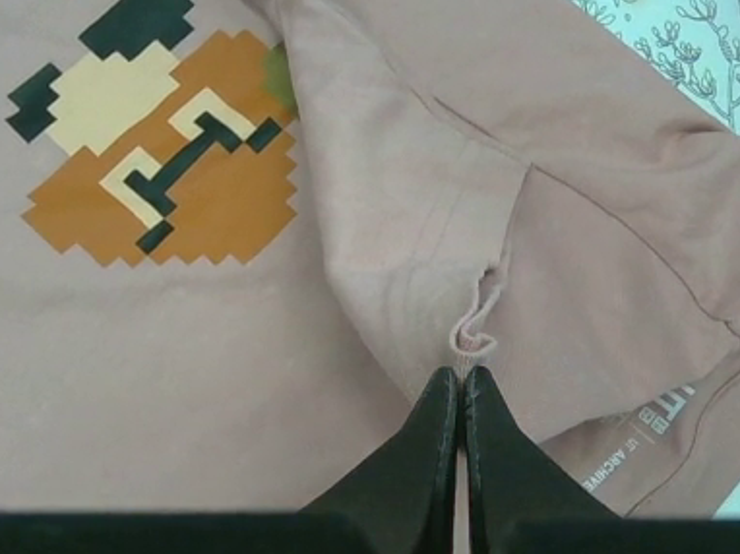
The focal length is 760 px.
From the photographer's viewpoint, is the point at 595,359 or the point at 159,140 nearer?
the point at 595,359

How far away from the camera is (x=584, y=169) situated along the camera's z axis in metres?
0.28

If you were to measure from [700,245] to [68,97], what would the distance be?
24.1 centimetres

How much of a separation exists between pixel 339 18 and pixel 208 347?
13.3 centimetres

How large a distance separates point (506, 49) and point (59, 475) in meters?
0.23

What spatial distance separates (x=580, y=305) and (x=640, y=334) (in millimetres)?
23

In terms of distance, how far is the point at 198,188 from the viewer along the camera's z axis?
0.956ft

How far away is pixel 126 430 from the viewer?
0.27 m

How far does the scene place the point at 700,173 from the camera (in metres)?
0.27

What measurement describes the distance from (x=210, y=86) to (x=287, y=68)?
0.099 ft

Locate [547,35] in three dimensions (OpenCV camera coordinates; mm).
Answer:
(72, -97, 301)

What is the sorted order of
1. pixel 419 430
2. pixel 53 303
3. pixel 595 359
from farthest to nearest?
pixel 53 303 > pixel 595 359 > pixel 419 430

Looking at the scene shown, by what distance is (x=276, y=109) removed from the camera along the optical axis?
29.9 cm

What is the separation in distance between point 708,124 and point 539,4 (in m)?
0.08

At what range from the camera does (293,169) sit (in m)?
0.29

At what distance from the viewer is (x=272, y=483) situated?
26.5 cm

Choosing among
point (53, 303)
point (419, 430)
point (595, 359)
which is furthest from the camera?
point (53, 303)

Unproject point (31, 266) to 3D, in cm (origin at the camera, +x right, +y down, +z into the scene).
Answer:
(-11.8, -0.4, 28.4)

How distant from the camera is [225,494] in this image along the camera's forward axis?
0.27 metres

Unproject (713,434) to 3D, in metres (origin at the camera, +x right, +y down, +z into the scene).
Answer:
(0.126, 0.058, 0.264)

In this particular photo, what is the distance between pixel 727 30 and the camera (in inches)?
12.04

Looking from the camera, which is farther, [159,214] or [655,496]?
[159,214]

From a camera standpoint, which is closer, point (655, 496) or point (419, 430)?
point (419, 430)
